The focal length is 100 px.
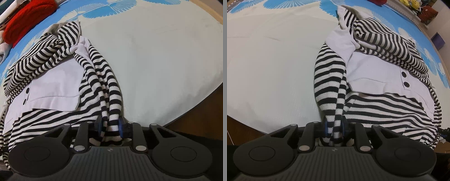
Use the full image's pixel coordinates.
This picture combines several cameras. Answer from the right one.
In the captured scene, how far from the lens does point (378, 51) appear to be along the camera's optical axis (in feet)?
0.82

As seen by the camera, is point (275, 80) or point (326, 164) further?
point (275, 80)

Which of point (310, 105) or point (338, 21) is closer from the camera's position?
point (310, 105)

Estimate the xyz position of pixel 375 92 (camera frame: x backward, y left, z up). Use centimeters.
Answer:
(-20.6, -8.3, 0.2)

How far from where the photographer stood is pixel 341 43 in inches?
8.31

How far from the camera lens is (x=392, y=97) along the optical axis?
21.6 centimetres

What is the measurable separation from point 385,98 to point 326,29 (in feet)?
0.81

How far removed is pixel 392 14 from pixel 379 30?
0.73 metres

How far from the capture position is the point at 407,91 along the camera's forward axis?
235mm

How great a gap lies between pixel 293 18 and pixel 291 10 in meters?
0.07

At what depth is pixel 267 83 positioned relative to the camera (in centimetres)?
15.8

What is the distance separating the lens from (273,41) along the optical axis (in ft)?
0.64

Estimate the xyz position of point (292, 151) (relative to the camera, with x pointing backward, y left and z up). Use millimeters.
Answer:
(-52, 27, -37)

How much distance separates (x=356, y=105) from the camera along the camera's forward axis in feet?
0.60

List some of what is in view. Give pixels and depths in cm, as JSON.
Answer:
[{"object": "sleeve", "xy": [387, 42], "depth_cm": 23.3}, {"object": "bed", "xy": [269, 62], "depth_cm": 17.3}]

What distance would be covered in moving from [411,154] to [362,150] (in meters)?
0.03

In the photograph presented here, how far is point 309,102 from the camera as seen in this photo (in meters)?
0.17
